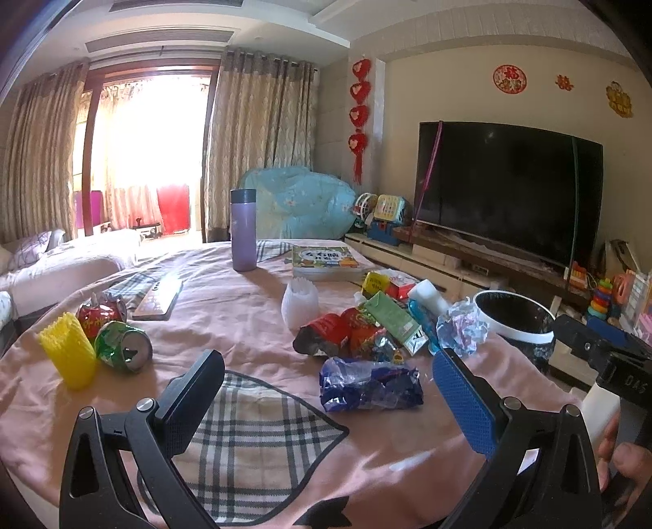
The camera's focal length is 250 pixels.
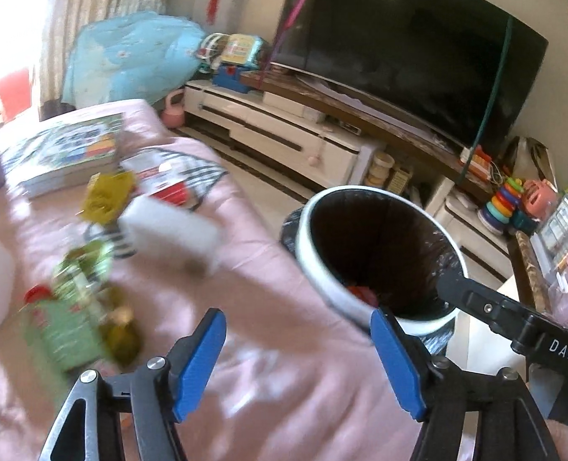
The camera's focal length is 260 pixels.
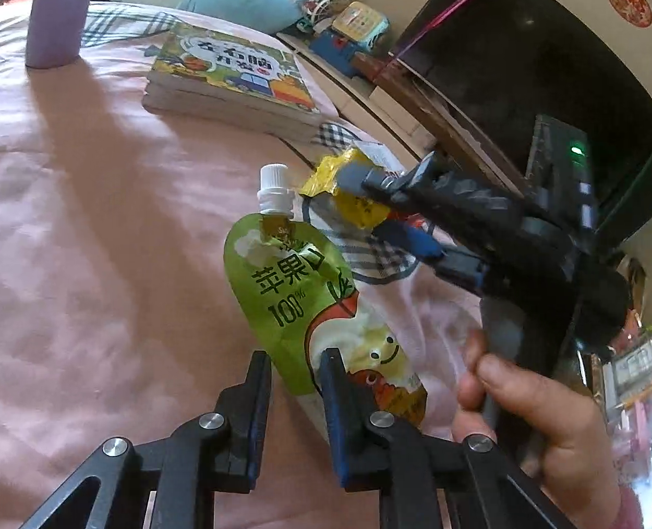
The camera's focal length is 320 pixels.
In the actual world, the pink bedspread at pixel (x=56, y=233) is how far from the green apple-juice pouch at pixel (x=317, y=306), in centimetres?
13.4
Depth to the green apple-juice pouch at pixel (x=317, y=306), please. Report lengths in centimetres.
14.0
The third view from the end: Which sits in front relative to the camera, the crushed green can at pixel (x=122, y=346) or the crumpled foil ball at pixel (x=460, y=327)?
crushed green can
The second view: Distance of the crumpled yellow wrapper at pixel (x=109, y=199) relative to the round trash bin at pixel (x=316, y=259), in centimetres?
20.7
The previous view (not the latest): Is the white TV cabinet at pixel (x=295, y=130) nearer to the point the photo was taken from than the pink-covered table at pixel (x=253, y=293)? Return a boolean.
false
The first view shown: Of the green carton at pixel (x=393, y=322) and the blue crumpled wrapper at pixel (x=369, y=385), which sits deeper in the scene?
green carton
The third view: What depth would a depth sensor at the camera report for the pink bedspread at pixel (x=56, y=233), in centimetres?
11.7
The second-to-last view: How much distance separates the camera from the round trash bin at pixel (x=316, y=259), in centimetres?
21.4
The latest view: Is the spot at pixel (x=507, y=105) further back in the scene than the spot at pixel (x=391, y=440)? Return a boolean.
true
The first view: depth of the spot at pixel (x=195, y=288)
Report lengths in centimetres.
50.3
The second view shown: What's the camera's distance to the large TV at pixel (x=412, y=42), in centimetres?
78.3
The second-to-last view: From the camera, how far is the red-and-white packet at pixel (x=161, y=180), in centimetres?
25.1
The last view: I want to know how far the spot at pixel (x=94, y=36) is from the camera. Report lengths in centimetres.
22.3
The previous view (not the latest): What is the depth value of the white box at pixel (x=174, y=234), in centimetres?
17.8
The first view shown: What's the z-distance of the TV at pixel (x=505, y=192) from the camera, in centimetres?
112.2
